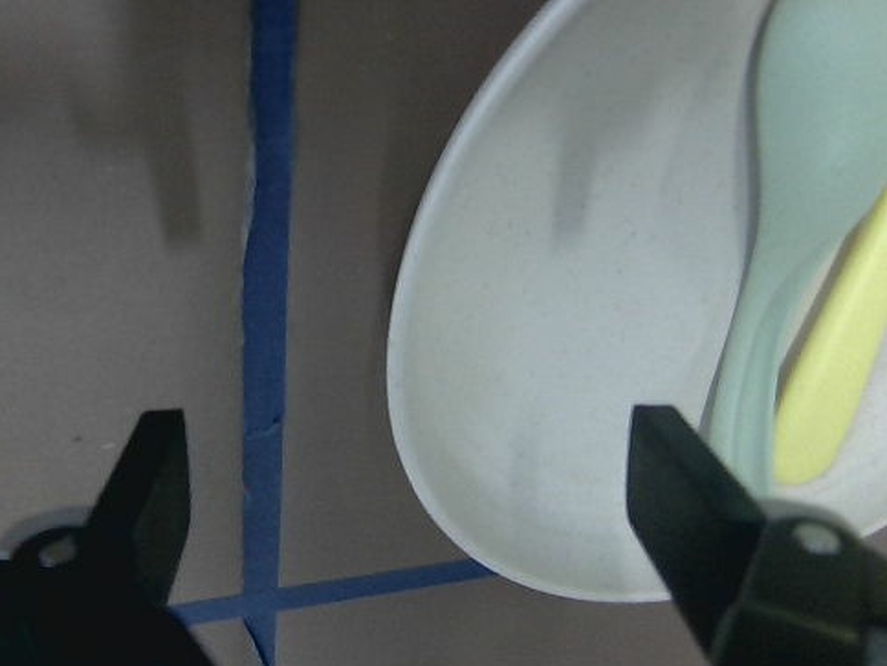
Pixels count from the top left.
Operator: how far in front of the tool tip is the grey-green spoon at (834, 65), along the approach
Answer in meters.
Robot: It's 0.032 m.
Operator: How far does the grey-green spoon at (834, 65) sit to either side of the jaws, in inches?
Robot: Around 3.4 in to the right.
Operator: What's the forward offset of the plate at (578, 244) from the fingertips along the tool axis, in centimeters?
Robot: That'd be 5.0 cm.
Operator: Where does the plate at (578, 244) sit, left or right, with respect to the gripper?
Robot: Pretty sure it's right.
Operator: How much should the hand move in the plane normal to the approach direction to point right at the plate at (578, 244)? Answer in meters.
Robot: You'd move 0.042 m to the right and 0.026 m up.
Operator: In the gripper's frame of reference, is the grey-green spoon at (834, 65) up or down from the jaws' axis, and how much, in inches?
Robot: Shift 2.7 in up.
